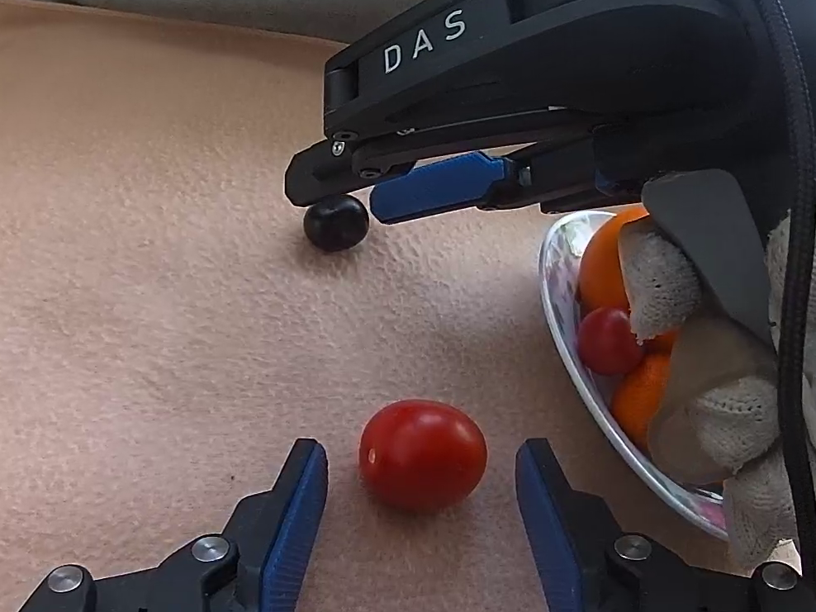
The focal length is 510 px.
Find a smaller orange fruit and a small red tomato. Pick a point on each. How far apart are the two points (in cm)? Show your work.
Smaller orange fruit: at (643, 396), depth ≈ 16.4 cm
Small red tomato: at (608, 342), depth ≈ 16.9 cm
Gap across the image ≈ 2.2 cm
Depth gap = 16.9 - 16.4 = 0.5 cm
Distance = √(gap across the image² + depth gap²) = √(2.2² + 0.5²) = 2.3 cm
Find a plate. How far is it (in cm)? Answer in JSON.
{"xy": [629, 448], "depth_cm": 14.2}
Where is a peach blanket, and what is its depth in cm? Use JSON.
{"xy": [20, 309], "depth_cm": 11.8}
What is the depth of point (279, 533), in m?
0.082
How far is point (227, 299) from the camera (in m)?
0.156
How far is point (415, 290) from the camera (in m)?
0.194
